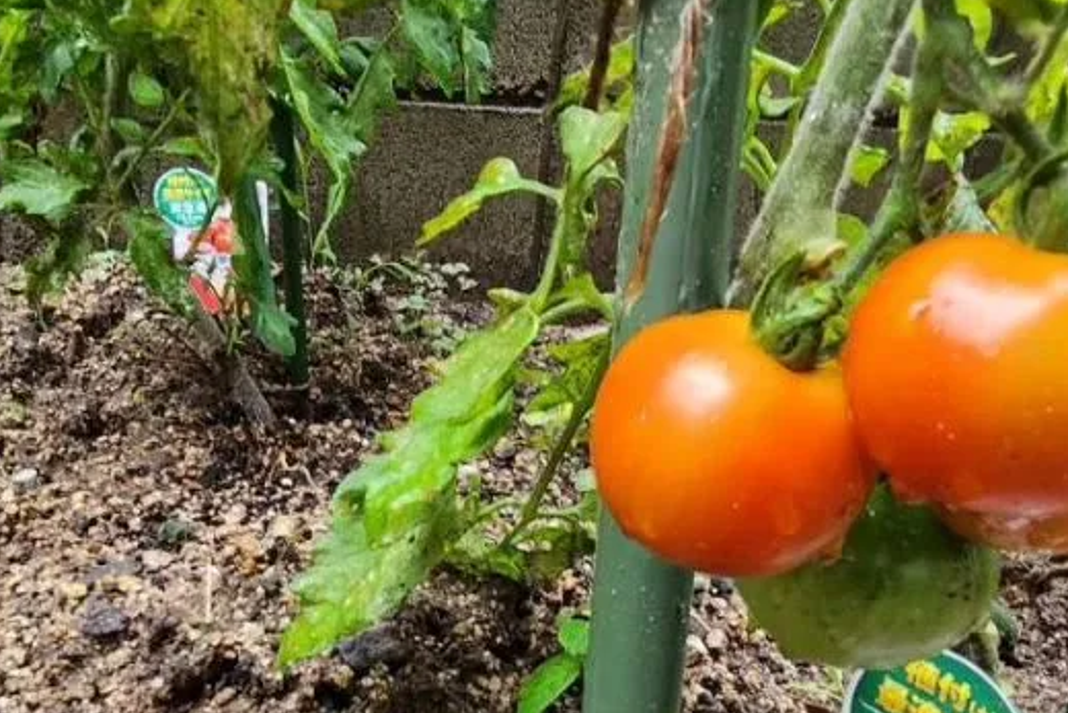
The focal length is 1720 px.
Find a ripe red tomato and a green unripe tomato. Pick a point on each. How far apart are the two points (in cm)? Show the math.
Ripe red tomato: pixel (1023, 387), depth ~ 22.5 cm
Green unripe tomato: pixel (880, 592), depth ~ 27.8 cm
Difference across the image ~ 2.7 cm
Depth difference = 27.8 - 22.5 = 5.3 cm
Distance = sqrt(difference across the image**2 + depth difference**2) = sqrt(2.7**2 + 5.3**2) = 5.9 cm
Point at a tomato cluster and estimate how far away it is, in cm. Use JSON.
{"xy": [912, 414], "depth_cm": 23.4}
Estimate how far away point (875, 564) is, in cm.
27.7
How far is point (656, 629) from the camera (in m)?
0.340
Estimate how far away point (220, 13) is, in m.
0.327
